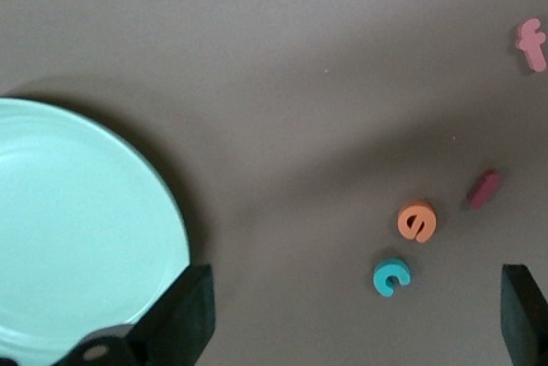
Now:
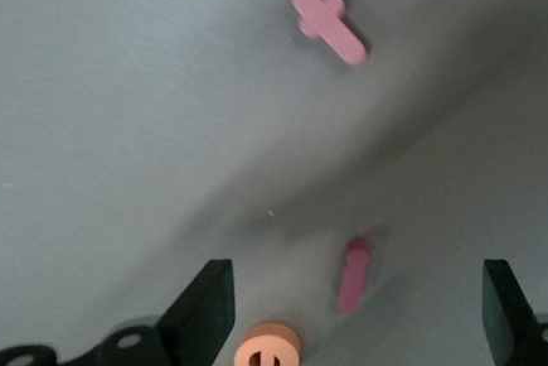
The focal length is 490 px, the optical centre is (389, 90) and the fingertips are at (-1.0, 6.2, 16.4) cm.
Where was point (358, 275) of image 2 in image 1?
[488, 191]
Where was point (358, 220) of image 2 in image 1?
[497, 158]
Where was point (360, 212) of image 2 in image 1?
[501, 155]
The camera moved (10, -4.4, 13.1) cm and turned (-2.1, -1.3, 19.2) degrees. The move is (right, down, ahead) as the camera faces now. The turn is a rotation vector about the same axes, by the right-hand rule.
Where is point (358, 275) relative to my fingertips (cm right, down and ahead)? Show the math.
Match in image 1: (488, 191)
Lens distortion: small
With the camera's turn undone = (488, 191) rotated by (2.1, 1.3, -19.2) degrees = (524, 133)
Shift in x = 524 - 358 = 166 px
Pixels from centre = 524 - 389 = 135 px
Depth = (focal length × move right - pixels from centre × move ahead) / shift = (490 × 10 - 135 × 13.1) / 166 = (4900 - 1768.5) / 166 = 3131.5 / 166 = 18.9 cm
Right of the camera = (x - centre x) × depth / focal length = (358 - 389) × 18.9 / 490 = -1.2 cm
Down from the camera = (y - centre y) × depth / focal length = (275 - 90) × 18.9 / 490 = 7.1 cm
Offset = (right, down, depth) - fingertips = (-1.2, 7.1, 18.9) - (-1.0, 6.2, 16.4) = (-0.2, 0.9, 2.5) cm
Between the fingers? no
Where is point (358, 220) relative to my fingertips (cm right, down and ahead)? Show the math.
Match in image 1: (497, 158)
Lens distortion: small
With the camera's turn undone = (497, 158) rotated by (2.1, 1.3, -19.2) degrees = (522, 99)
Shift in x = 522 - 358 = 164 px
Pixels from centre = 522 - 389 = 133 px
Depth = (focal length × move right - pixels from centre × move ahead) / shift = (490 × 10 - 133 × 13.1) / 164 = (4900 - 1742.3) / 164 = 3157.7 / 164 = 19.3 cm
Right of the camera = (x - centre x) × depth / focal length = (358 - 389) × 19.3 / 490 = -1.2 cm
Down from the camera = (y - centre y) × depth / focal length = (220 - 90) × 19.3 / 490 = 5.1 cm
Offset = (right, down, depth) - fingertips = (-1.2, 5.1, 19.3) - (-1.0, 6.2, 16.4) = (-0.2, -1.1, 2.9) cm
Between the fingers? no
